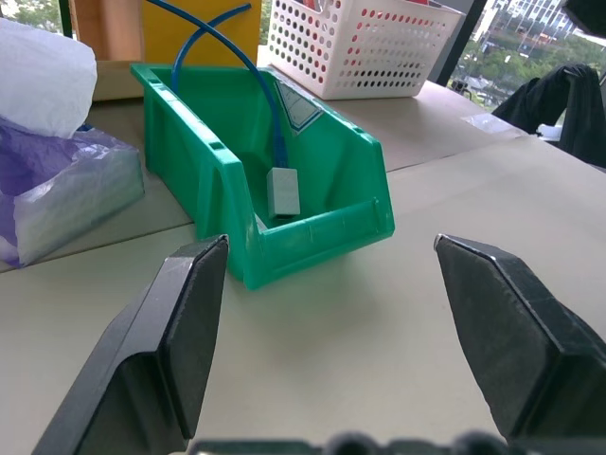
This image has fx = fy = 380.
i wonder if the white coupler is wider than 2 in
No.
